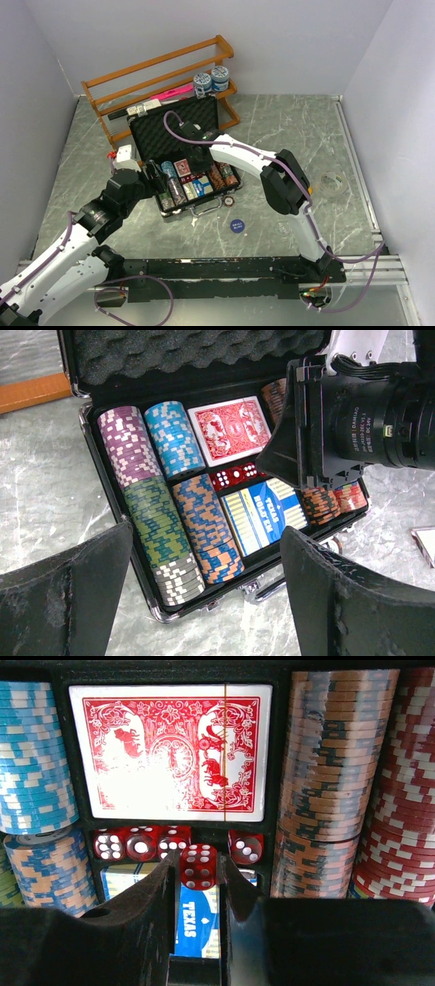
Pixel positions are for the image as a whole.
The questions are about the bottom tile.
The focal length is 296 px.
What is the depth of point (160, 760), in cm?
14.2
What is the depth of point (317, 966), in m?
0.030
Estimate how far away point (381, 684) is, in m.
0.103
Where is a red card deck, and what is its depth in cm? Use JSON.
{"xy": [170, 751], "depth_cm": 13.9}
